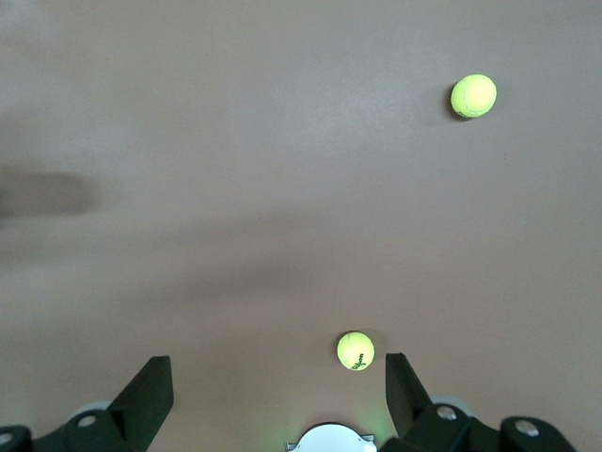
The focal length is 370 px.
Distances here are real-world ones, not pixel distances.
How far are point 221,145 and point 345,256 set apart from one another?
29.8 centimetres

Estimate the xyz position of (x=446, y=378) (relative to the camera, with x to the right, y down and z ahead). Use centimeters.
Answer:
(28.4, 29.9, 71.9)

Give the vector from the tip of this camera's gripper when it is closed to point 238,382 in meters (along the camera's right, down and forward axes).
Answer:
(-0.120, 0.253, 0.567)

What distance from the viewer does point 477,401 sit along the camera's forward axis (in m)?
0.73

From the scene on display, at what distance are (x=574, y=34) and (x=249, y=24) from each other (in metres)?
0.53

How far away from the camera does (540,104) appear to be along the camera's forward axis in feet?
2.01

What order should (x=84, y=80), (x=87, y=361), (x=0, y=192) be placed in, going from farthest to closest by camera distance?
1. (x=87, y=361)
2. (x=0, y=192)
3. (x=84, y=80)

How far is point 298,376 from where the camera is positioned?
72.5 centimetres

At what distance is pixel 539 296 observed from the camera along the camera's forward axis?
68.0 centimetres

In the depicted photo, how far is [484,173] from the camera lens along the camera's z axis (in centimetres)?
63.7

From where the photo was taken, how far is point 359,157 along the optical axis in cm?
63.6

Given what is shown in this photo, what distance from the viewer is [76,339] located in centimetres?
71.7

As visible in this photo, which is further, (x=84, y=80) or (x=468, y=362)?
(x=468, y=362)

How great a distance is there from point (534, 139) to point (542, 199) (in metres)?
0.11

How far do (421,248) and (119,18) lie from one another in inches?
25.56

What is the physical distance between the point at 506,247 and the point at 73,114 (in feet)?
2.65

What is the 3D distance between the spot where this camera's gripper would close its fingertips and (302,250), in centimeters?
50.8

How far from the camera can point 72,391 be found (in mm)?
741

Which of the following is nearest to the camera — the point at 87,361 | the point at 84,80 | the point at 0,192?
the point at 84,80

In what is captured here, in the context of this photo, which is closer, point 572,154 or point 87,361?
point 572,154

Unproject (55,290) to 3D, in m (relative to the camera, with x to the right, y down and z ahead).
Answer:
(-0.478, 0.122, 0.696)

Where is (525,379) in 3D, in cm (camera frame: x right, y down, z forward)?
(44.0, 30.3, 71.5)

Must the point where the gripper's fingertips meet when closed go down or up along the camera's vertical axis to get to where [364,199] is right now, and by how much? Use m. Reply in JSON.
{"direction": "up", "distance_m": 0.110}

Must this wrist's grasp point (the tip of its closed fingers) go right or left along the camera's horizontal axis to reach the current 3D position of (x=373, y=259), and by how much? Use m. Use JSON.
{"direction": "right", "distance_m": 0.141}

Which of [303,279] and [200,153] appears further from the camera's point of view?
[303,279]

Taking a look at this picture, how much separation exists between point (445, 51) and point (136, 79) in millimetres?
520

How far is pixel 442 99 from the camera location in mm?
614
